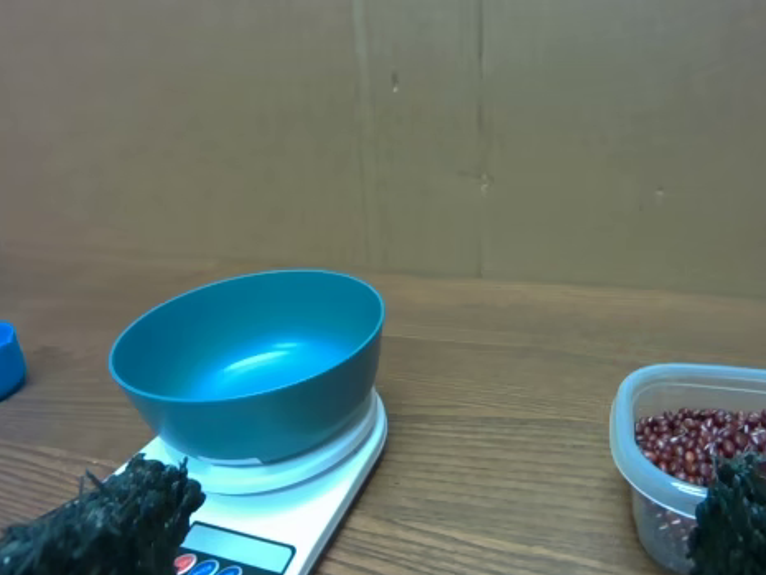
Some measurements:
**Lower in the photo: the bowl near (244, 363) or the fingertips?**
the fingertips

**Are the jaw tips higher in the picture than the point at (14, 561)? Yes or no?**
yes

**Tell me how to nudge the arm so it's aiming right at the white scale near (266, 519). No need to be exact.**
10 centimeters to the left, 17 centimeters down

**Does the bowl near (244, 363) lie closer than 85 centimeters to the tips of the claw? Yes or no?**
yes

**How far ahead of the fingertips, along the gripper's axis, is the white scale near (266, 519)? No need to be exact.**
15 centimeters

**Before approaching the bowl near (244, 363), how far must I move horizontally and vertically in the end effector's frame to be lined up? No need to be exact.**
16 centimeters to the left, 15 centimeters down

